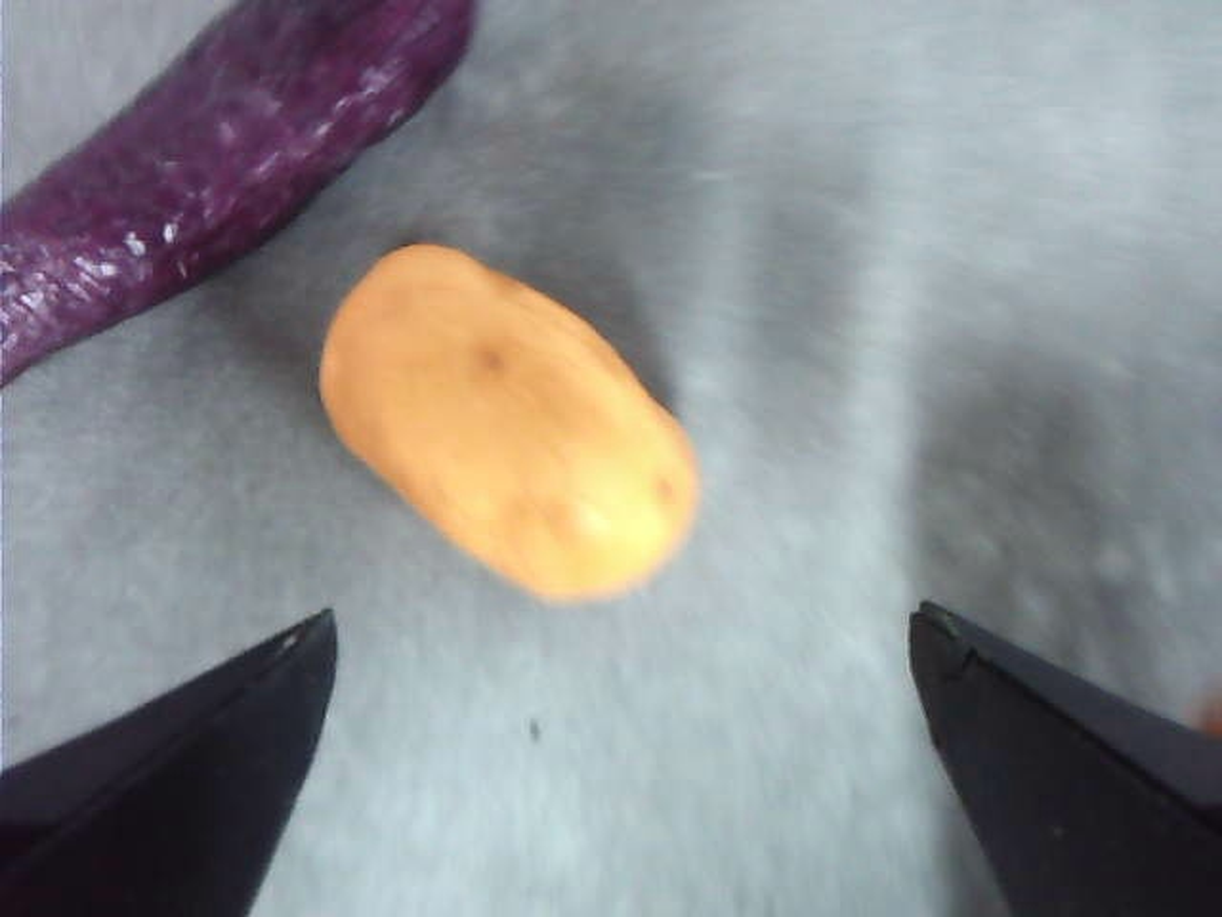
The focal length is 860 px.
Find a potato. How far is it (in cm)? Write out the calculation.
Pixel: (506, 419)
Edge pixels: (356, 287), (666, 563)
Span in the image = sqrt((666 - 356)^2 + (563 - 287)^2) = 415 px
Actual span: about 9.7 cm
Depth = focal length * actual span / span in the image = 860 * 9.7 / 415 = 20.1 cm
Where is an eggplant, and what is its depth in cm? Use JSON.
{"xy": [212, 165], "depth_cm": 19.5}
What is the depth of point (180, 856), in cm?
9.3
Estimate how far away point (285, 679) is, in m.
0.11
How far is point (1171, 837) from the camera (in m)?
0.08
